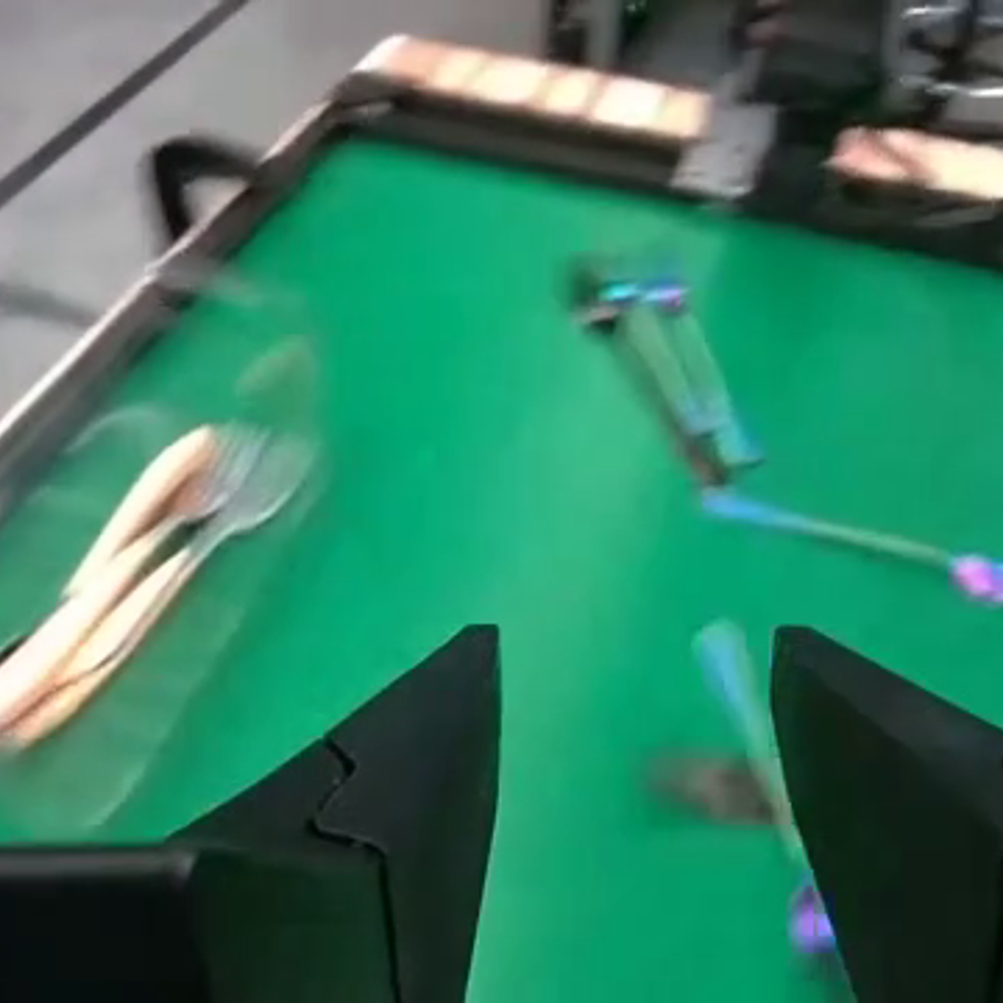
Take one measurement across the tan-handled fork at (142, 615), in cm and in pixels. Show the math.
True span ~ 20.6 cm
Opposite edges: (18, 748), (307, 442)
Span in pixels = sqrt((307 - 18)**2 + (748 - 442)**2) = 421 px
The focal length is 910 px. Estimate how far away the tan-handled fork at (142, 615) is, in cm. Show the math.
Depth = focal length * true span / span in pixels = 910 * 20.6 / 421 = 44.5 cm
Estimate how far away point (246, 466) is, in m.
0.49
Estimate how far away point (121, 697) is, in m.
0.40
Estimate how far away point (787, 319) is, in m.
0.60
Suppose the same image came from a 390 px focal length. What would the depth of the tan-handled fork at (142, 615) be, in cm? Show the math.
Depth = focal length * true span / span in pixels = 390 * 20.6 / 421 = 19.1 cm
